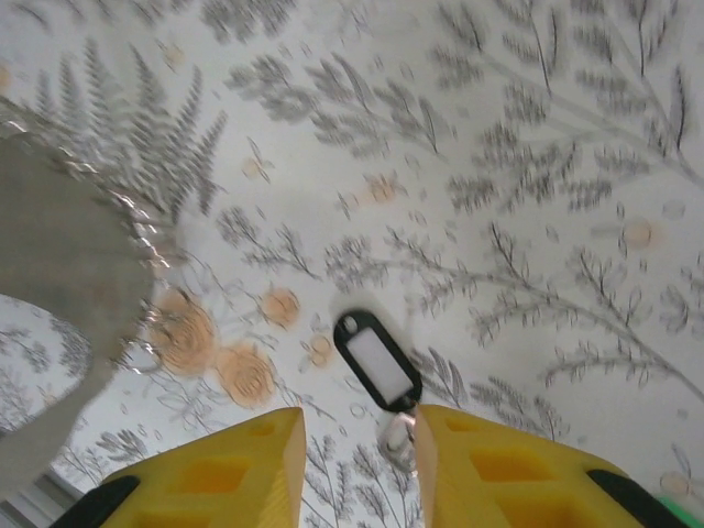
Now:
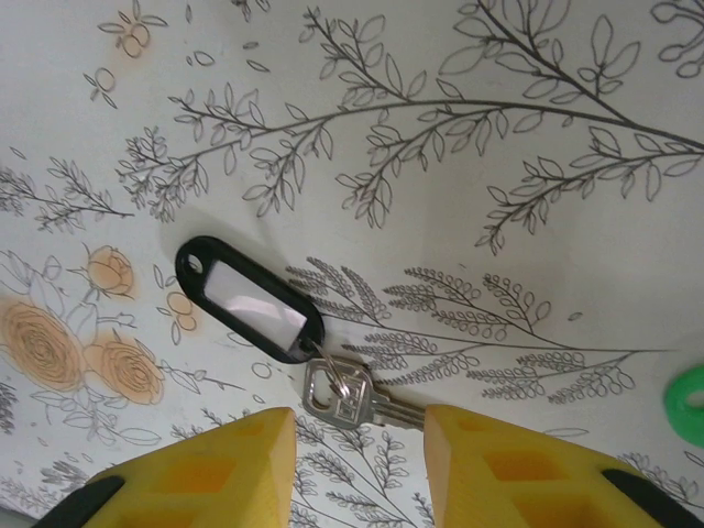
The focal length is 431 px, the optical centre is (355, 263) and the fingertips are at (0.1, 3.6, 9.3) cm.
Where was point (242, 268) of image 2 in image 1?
[383, 339]
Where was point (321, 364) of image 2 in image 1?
[405, 419]
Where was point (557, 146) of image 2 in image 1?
[599, 341]
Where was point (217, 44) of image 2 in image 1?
[432, 215]
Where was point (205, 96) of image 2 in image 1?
[410, 235]
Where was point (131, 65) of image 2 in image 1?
[373, 203]
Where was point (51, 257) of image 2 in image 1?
[237, 280]
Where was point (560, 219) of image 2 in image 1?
[589, 381]
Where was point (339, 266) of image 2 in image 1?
[447, 360]
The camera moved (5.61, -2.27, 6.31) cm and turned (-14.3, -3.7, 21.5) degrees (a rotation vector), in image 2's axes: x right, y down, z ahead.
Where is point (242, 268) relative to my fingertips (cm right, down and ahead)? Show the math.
Match in image 1: (383, 339)
Lens distortion: small
Without the rotation = (383, 339) rotated by (14.3, 3.7, -21.5) degrees = (416, 212)
Shift in x = 416 − 242 = 174 px
Pixels from centre = 416 − 355 = 61 px
Depth = (focal length × move right − pixels from centre × move ahead) ÷ shift = (431 × 5.61 − 61 × 6.31) ÷ 174 = (2417.91 − 384.91) ÷ 174 = 2033 ÷ 174 = 11.7 cm
Right of the camera = (x − centre x) × depth ÷ focal length = (242 − 355) × 11.7 ÷ 431 = -3.1 cm
Down from the camera = (y − centre y) × depth ÷ focal length = (268 − 263) × 11.7 ÷ 431 = 0.1 cm
Offset = (right, down, depth) − fingertips = (-3.1, 0.1, 11.7) − (0.1, 3.6, 9.3) = (-3.2, -3.5, 2.4) cm
Between the fingers? no
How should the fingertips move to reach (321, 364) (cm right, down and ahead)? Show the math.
Match in image 1: (405, 419)
Lens distortion: small
Without the rotation = (405, 419) rotated by (14.3, 3.7, -21.5) degrees = (462, 276)
Shift in x = 462 − 321 = 141 px
Pixels from centre = 462 − 355 = 107 px
Depth = (focal length × move right − pixels from centre × move ahead) ÷ shift = (431 × 5.61 − 107 × 6.31) ÷ 141 = (2417.91 − 675.17) ÷ 141 = 1742.74 ÷ 141 = 12.4 cm
Right of the camera = (x − centre x) × depth ÷ focal length = (321 − 355) × 12.4 ÷ 431 = -1.0 cm
Down from the camera = (y − centre y) × depth ÷ focal length = (364 − 263) × 12.4 ÷ 431 = 2.9 cm
Offset = (right, down, depth) − fingertips = (-1.0, 2.9, 12.4) − (0.1, 3.6, 9.3) = (-1.1, -0.7, 3.1) cm
Between the fingers? no
